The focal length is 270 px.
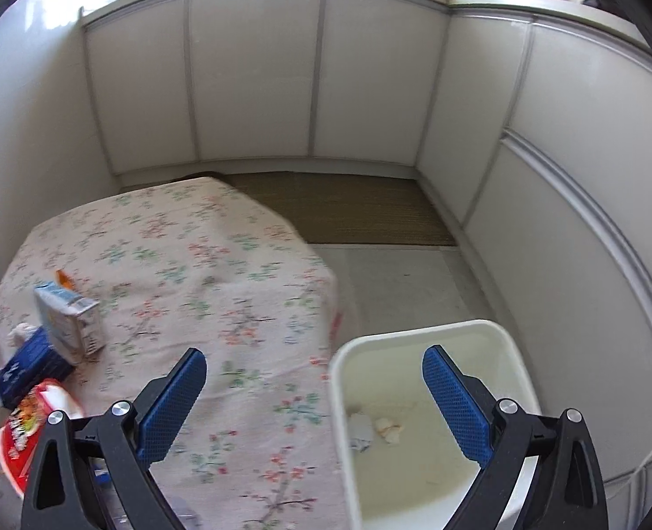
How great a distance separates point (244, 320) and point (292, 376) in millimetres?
74

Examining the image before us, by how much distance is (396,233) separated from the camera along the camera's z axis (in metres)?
0.795

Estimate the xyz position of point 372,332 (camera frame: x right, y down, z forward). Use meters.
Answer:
(0.100, 0.142, 0.561)

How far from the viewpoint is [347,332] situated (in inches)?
21.95

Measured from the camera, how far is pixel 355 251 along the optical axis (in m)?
0.722

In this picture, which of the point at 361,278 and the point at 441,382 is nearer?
the point at 441,382

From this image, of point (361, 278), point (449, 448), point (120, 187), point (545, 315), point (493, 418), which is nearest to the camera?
point (493, 418)

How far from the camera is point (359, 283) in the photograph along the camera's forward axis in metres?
0.651

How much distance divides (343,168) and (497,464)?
101.6cm

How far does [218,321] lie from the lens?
25.0 cm

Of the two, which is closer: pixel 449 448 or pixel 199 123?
pixel 449 448

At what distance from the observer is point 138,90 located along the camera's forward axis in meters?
0.593

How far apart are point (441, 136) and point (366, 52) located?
0.361 meters

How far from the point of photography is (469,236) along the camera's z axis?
67.3 cm

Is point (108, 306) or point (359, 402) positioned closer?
point (108, 306)

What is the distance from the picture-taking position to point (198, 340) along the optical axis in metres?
0.232

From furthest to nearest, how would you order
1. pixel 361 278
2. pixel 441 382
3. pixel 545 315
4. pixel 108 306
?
1. pixel 361 278
2. pixel 545 315
3. pixel 108 306
4. pixel 441 382

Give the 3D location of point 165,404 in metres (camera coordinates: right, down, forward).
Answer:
(-0.049, 0.042, 0.064)

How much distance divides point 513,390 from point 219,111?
986 mm

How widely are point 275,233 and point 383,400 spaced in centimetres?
32.7

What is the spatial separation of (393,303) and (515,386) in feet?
1.291

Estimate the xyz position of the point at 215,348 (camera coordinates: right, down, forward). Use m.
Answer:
(-0.102, 0.077, 0.228)

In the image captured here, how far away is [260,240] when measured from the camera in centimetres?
39.9
